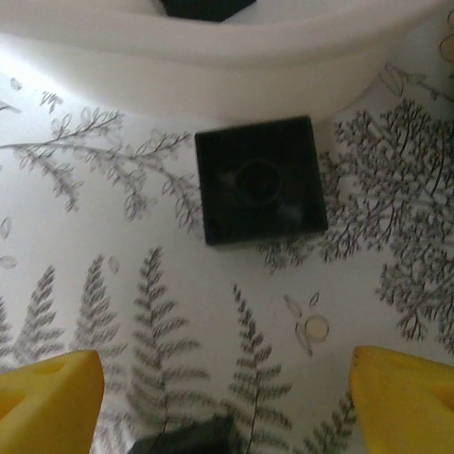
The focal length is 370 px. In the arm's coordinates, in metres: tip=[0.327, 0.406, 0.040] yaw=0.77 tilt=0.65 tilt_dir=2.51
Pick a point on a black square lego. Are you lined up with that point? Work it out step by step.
Black square lego: at (262, 180)
Going straight down, the gripper lands at: (234, 355)
Error right in the image ≈ 0.011 m
Error up in the image ≈ 0.048 m
Image right, in the arm's axes = (cos(yaw), sin(yaw)) = (cos(0.77), sin(0.77)) = (0.718, 0.696)
Image up, in the arm's axes = (-sin(yaw), cos(yaw)) = (-0.696, 0.718)
Move = error right × image right + error up × image up = 0.011 × (0.718, 0.696) + 0.048 × (-0.696, 0.718) = (-0.026, 0.042) m
Goal = tip + move = (0.327, 0.406) + (-0.026, 0.042) = (0.301, 0.448) m
Distance to move = √((-0.026)² + 0.042²) = 0.049 m
Lined up (within 0.02 m)? 0.049 ≥ 0.02, so no
